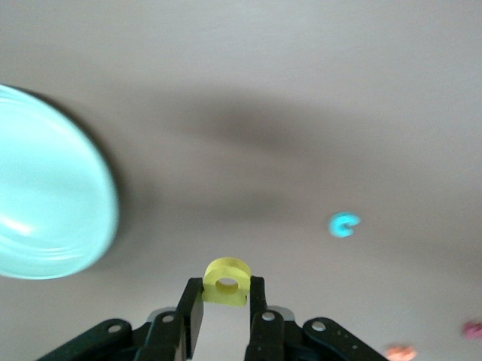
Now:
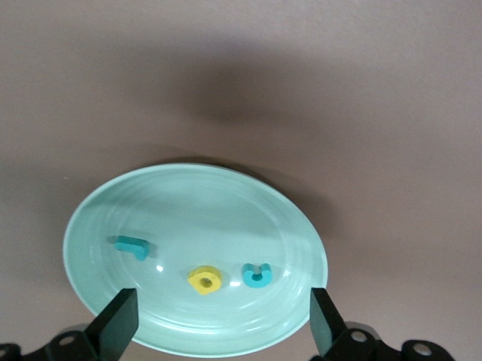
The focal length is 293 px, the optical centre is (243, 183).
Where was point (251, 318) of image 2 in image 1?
[80, 241]
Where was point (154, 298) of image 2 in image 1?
out of view
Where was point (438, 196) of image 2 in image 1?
[202, 119]
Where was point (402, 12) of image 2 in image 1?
out of view
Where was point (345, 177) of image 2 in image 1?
[121, 103]
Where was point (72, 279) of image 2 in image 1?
out of view
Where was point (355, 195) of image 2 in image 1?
[134, 119]
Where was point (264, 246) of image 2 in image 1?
[74, 168]
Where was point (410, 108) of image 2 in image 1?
[150, 40]
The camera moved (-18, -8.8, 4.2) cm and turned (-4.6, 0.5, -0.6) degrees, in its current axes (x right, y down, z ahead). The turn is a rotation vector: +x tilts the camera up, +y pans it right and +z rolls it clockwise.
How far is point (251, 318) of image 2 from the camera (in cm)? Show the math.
Match in image 1: (80, 241)
Lens distortion: small
Corrected for the turn = (80, 241) rotated by (4.6, -0.5, 0.6) degrees = (78, 215)
Shift in x = 78 − 251 = -173 px
Pixels from centre = 78 − 243 = -165 px
Depth = (focal length × move right − pixels from centre × move ahead) ÷ shift = (293 × (-18) − (-165) × 4.2) ÷ (-173) = (-5274 − (-693)) ÷ (-173) = -4581 ÷ (-173) = 26.5 cm
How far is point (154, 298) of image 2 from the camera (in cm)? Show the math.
Match in image 1: out of view, so can't triangulate
Depth ≈ 25.9 cm
